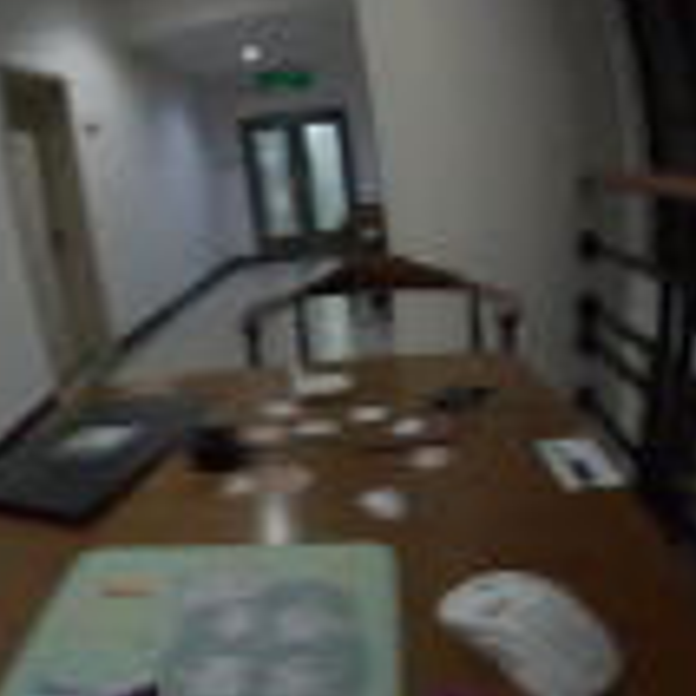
Question: I want to know how far the spot at <95, 29> is from the spot at <121, 528>.
[A] 450 cm
[B] 314 cm
Answer: A

Question: In this picture, how far from the camera is the spot at <95, 29>?
[A] 195 cm
[B] 363 cm
[C] 105 cm
[D] 56 cm
Answer: B

Question: With the spot at <436, 646> as zero, what's the depth of the spot at <265, 22>?
[A] 222 cm
[B] 428 cm
Answer: B

Question: The spot at <121, 528> is less than 40 cm from camera, true?
[A] No
[B] Yes
Answer: A

Question: Is it the spot at <101, 154> or the spot at <22, 147> that's closer to the camera?
[A] the spot at <101, 154>
[B] the spot at <22, 147>
Answer: B

Question: How far is the spot at <101, 154> to the spot at <436, 646>?
[A] 842 cm
[B] 440 cm
Answer: B

